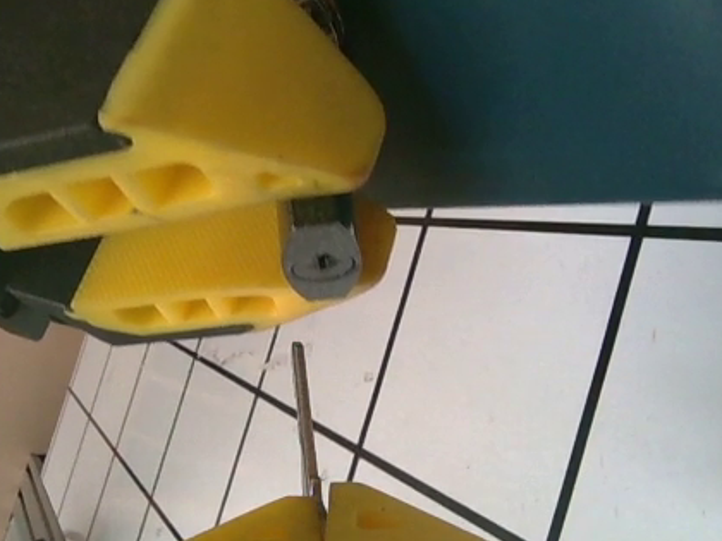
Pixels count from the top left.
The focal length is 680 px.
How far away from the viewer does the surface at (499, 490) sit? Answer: 22.0cm.
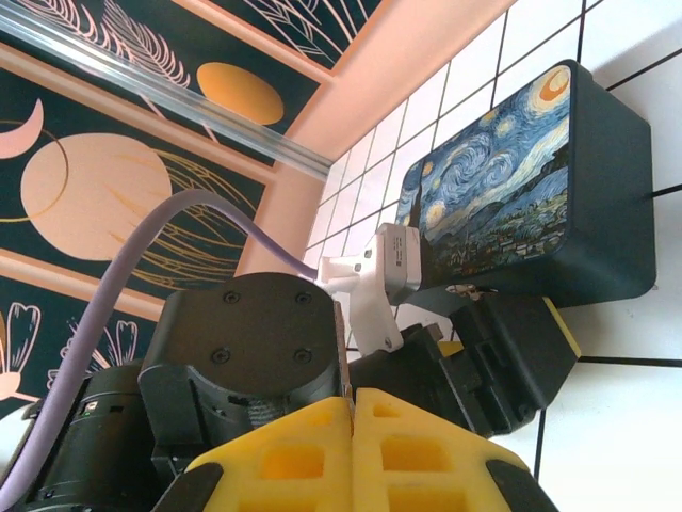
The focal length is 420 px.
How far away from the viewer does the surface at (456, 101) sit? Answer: 51.0cm.
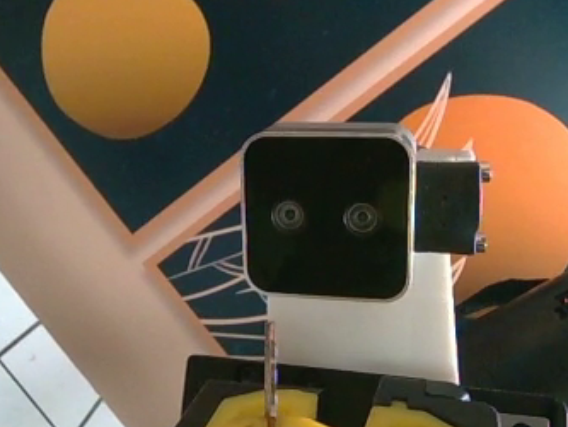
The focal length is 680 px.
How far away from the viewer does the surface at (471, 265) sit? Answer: 71.1cm.
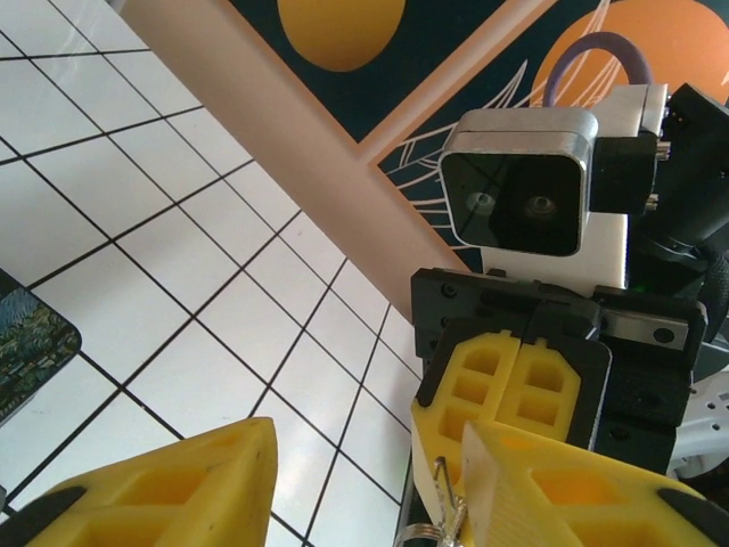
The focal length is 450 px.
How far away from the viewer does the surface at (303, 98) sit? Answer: 66.7cm.
